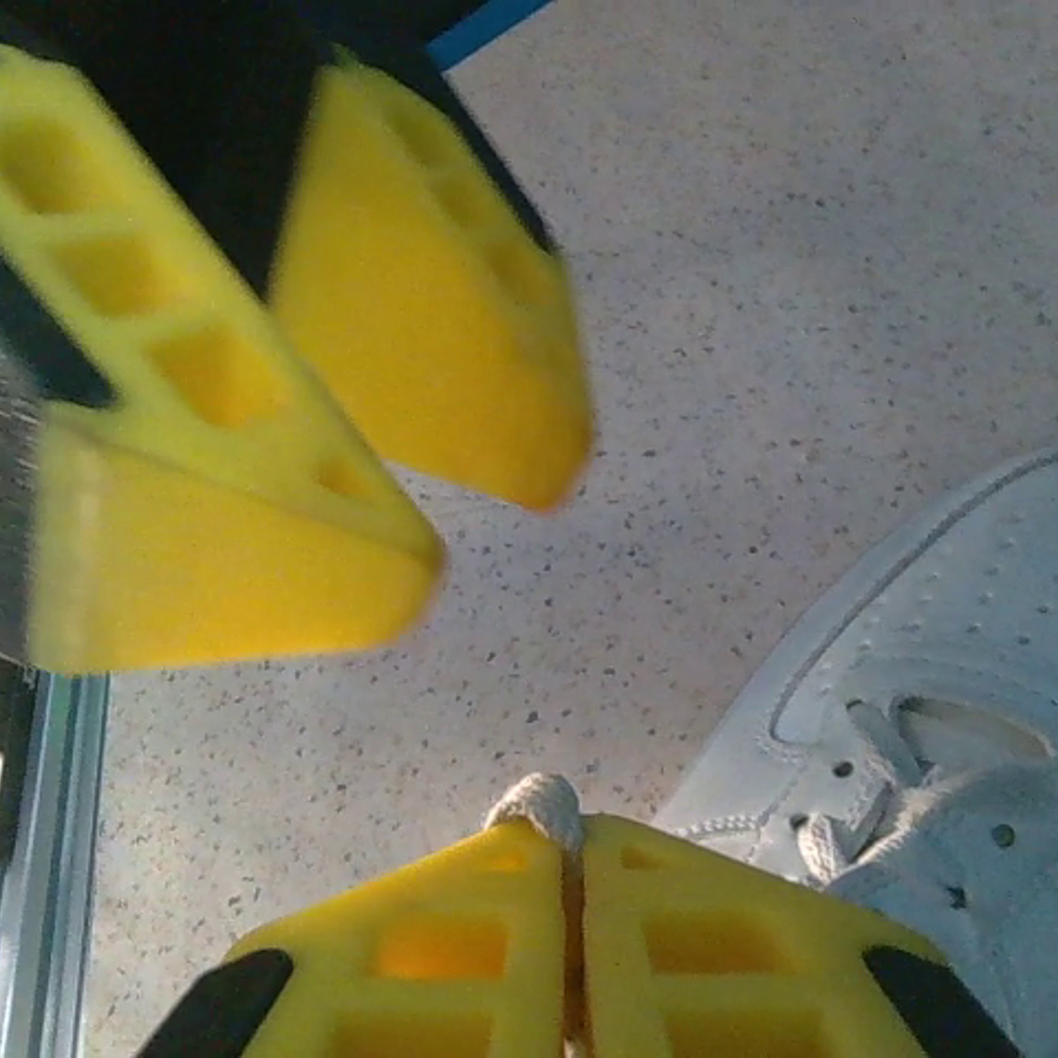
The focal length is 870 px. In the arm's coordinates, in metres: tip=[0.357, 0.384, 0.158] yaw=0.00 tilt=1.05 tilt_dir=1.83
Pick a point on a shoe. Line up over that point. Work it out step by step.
Shoe: pixel (995, 743)
Spot straight below the gripper: (821, 957)
Gap right in the image ≈ 0.047 m
Gap up in the image ≈ 0.027 m
Image right, in the arm's axes = (cos(yaw), sin(yaw)) = (cos(0.00), sin(0.00)) = (1.000, 0.000)
Image up, in the arm's axes = (-sin(yaw), cos(yaw)) = (0.000, 1.000)
Move = gap right · image right + gap up · image up = 0.047 · (1.000, 0.000) + 0.027 · (0.000, 1.000) = (0.047, 0.027) m
Target = tip + move = (0.357, 0.384) + (0.047, 0.027) = (0.404, 0.411) m
Length of the move = √(0.047² + 0.027²) = 0.054 m
Lined up to begin with (within 0.02 m)? 0.054 ≥ 0.02, so no
